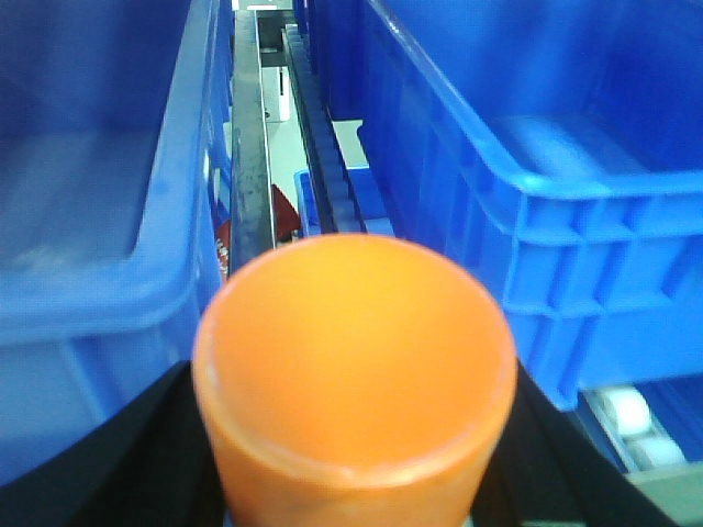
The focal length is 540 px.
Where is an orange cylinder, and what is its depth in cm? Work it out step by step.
Pixel: (355, 352)
Edge pixels: (193, 380), (516, 380)
Apparent span = 516 - 193 = 323 px
Physical span ≈ 4.6 cm
Depth = focal length × physical span / apparent span = 540 × 4.6 / 323 = 7.7 cm
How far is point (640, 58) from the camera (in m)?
0.575
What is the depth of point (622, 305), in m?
0.278
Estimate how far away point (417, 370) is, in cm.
7.7
